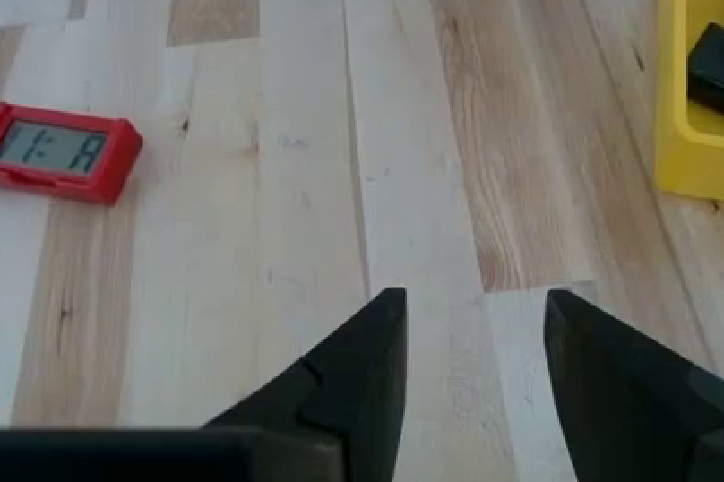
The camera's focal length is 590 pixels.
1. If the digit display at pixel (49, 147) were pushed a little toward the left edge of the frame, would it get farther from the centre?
yes
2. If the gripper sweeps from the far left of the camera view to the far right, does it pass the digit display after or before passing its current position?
before
